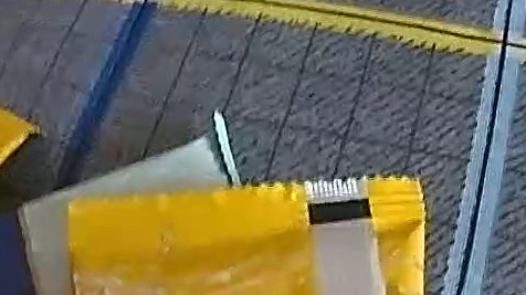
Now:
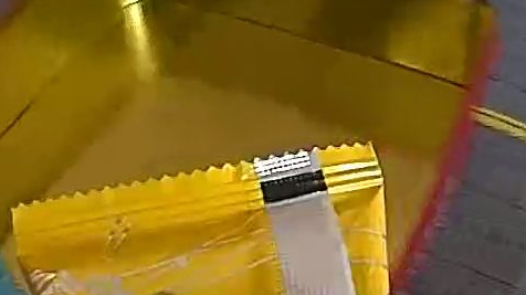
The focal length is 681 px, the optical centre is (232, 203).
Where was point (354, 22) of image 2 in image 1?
out of view
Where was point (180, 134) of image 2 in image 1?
out of view
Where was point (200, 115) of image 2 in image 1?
out of view
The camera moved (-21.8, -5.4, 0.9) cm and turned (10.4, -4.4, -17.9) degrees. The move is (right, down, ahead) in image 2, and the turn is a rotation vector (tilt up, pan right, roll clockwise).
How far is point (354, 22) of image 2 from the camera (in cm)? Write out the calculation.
Match in image 1: out of view, so can't triangulate
Estimated depth: about 26.9 cm
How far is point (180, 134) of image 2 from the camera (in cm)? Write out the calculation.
Match in image 1: out of view, so can't triangulate
Estimated depth: about 26.7 cm
